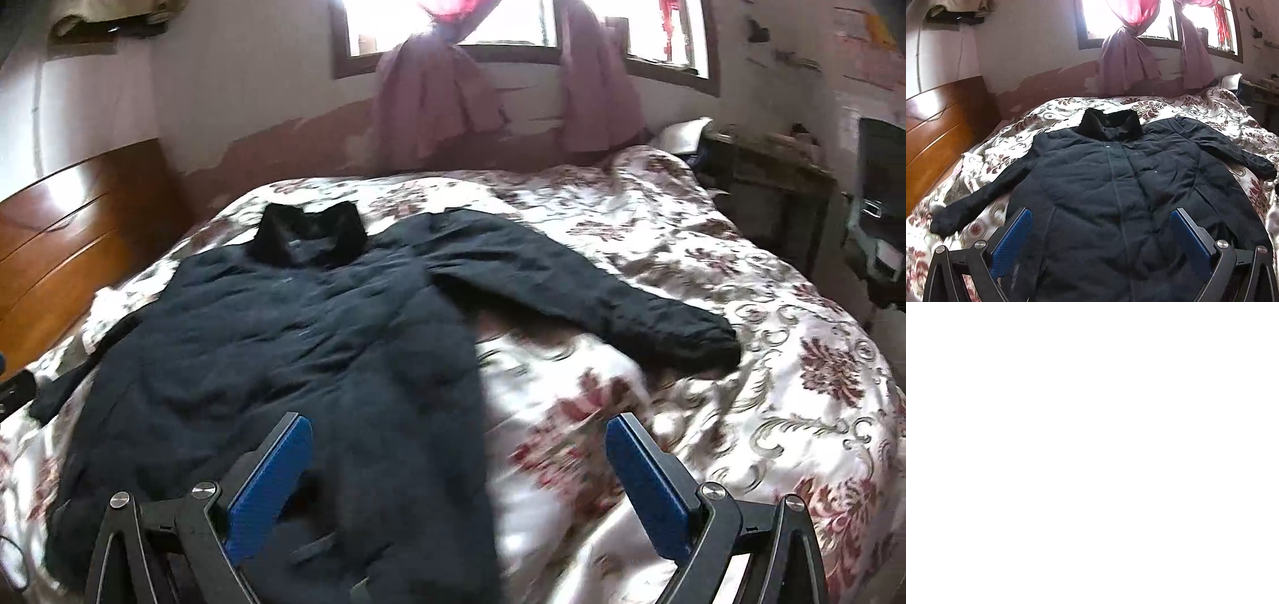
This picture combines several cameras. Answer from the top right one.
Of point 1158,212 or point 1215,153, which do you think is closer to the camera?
point 1158,212

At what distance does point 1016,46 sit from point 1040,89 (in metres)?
0.479

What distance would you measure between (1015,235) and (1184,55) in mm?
1594

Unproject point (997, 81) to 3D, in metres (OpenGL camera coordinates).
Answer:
(-0.863, 0.642, -1.244)

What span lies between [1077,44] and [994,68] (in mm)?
768

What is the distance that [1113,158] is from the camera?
0.444 m

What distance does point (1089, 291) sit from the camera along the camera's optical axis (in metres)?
0.159

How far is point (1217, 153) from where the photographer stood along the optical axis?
0.368 m

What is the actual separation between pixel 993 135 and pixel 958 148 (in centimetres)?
30.9

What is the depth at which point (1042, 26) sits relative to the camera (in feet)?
3.477

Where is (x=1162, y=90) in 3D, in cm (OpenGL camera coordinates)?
(58.5, 52.8, -127.7)

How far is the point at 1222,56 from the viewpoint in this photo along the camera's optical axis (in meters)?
1.085

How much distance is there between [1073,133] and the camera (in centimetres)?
56.9

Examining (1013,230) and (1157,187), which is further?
(1157,187)

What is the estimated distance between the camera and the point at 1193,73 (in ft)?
3.789

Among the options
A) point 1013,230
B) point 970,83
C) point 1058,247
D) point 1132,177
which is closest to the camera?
point 1013,230

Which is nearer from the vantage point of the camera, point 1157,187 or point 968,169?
point 1157,187

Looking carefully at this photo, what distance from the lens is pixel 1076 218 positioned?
10.67 inches

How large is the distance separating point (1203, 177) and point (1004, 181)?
478 millimetres

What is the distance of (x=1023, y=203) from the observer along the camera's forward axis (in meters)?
0.308

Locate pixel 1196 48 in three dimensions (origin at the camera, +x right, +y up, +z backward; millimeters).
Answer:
(886, 923, -1049)

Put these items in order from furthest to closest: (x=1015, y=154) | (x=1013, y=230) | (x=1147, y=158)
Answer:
(x=1015, y=154)
(x=1147, y=158)
(x=1013, y=230)

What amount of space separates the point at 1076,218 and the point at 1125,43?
4.189ft
